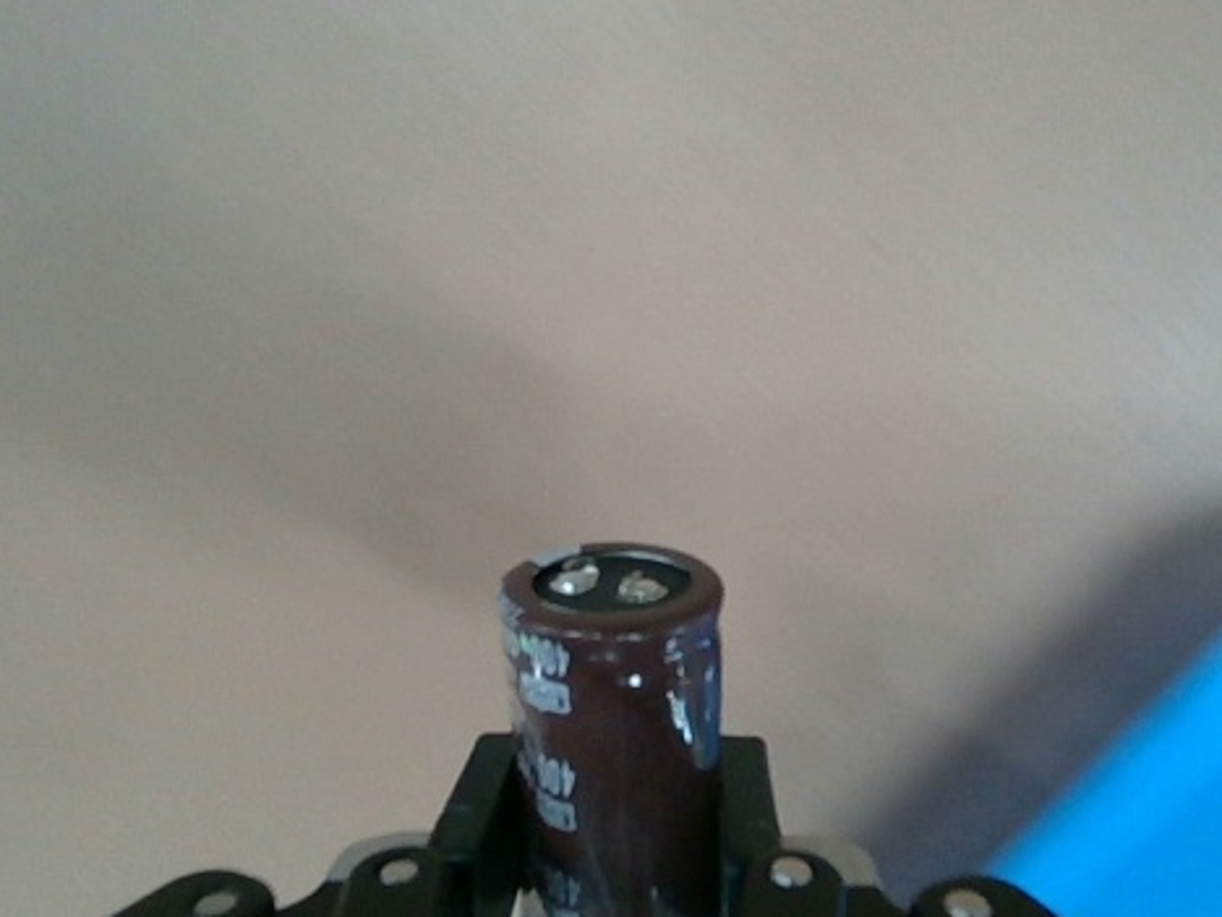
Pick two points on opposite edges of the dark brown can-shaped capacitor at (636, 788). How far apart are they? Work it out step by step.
Actual size ≈ 2.6 cm
Endpoints: (526, 788), (719, 788)
Size in the image = 719 - 526 = 193 px
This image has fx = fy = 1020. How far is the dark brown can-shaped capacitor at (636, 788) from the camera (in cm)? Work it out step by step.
Distance = focal length * actual size / size in the image = 1020 * 2.6 / 193 = 13.7 cm
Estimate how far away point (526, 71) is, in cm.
21.7
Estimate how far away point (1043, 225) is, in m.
0.214
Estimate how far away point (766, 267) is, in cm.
22.2
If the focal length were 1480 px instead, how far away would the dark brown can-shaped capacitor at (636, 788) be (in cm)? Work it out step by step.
Distance = focal length * actual size / size in the image = 1480 * 2.6 / 193 = 19.9 cm
